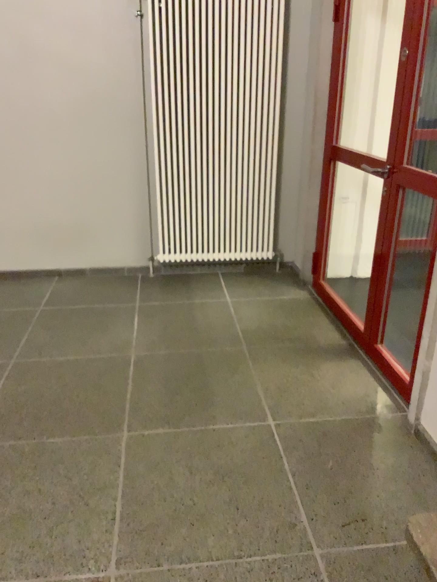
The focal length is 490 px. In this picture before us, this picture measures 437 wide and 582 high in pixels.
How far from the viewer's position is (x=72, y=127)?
3.66 m

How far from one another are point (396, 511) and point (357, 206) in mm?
2501

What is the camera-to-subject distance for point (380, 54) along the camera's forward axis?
3.40m

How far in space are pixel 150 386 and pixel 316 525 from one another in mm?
1132

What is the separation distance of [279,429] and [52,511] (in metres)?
1.01

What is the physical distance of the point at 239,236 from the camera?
402 centimetres

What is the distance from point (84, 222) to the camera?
394 cm

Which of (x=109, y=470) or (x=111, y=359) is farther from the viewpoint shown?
(x=111, y=359)

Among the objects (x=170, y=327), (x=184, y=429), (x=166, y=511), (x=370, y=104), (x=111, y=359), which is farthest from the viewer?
(x=370, y=104)

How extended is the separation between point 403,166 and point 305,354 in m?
1.18

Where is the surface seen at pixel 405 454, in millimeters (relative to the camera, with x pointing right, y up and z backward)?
(803, -729, -2084)

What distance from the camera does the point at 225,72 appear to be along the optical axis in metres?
3.53

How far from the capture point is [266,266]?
13.8 ft

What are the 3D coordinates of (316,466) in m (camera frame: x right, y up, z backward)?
(0.41, -0.75, -2.02)

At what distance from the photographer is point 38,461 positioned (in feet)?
6.66

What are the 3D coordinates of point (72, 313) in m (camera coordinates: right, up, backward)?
(-1.00, -0.20, -3.38)

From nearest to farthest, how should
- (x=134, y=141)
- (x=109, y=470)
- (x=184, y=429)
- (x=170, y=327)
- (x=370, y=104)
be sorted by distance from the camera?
(x=109, y=470)
(x=184, y=429)
(x=170, y=327)
(x=370, y=104)
(x=134, y=141)

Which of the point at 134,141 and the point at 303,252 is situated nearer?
the point at 134,141

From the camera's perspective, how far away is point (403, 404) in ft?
7.77

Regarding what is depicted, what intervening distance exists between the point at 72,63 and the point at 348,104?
78.6 inches

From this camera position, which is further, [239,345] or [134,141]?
[134,141]

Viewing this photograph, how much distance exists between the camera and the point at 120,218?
3963 mm

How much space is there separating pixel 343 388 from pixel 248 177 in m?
1.95
